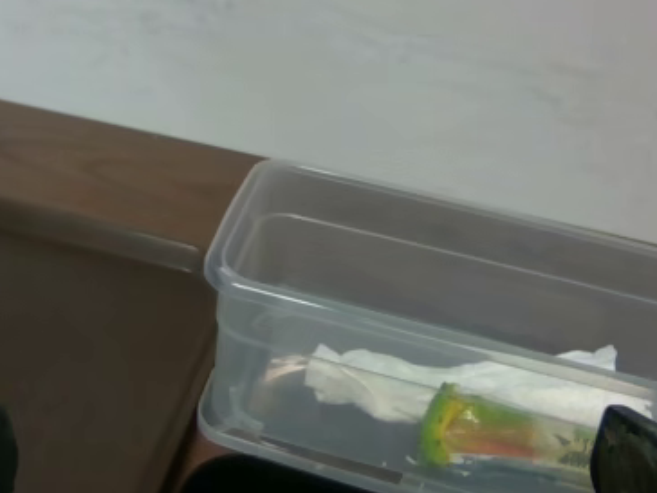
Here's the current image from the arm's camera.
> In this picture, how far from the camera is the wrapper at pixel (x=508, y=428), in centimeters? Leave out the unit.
30.8
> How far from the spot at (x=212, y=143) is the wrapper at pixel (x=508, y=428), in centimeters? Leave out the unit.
42.8
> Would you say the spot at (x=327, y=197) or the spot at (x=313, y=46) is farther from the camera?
spot at (x=313, y=46)
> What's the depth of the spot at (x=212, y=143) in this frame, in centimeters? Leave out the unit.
61.6
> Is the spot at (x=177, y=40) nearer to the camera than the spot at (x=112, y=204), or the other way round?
spot at (x=112, y=204)
